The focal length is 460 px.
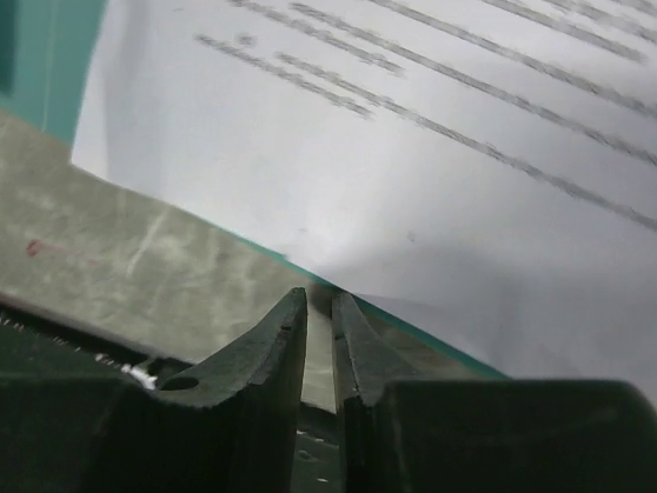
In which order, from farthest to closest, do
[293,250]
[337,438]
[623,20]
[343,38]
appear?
[337,438]
[293,250]
[343,38]
[623,20]

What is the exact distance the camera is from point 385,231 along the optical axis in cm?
13.6

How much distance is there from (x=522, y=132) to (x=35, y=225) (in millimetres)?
194

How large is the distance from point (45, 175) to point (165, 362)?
9.0cm

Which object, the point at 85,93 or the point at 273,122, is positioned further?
the point at 85,93

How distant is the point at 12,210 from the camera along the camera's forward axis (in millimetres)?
201

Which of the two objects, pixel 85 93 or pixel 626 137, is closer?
pixel 626 137

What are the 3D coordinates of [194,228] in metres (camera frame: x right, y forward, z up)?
(-0.047, 0.164, 0.006)

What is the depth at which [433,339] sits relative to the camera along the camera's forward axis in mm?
142

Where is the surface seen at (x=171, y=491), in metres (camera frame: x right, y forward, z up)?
(-0.015, 0.044, -0.024)

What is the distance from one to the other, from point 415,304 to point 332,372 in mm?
42

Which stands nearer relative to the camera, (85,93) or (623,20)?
(623,20)

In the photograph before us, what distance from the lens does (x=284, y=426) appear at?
0.326ft

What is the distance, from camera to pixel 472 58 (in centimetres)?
11.2

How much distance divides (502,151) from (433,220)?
2.6 centimetres

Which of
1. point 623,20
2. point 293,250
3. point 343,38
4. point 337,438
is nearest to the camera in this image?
point 623,20

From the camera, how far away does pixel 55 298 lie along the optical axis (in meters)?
0.210

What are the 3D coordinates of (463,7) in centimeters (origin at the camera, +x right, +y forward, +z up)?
(3.2, 10.9, 5.7)

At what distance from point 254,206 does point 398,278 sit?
0.051m

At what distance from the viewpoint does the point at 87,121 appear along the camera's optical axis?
0.167 m

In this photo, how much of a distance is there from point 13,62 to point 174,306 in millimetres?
108

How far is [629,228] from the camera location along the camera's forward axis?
111 millimetres

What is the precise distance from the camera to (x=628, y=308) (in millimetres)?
117
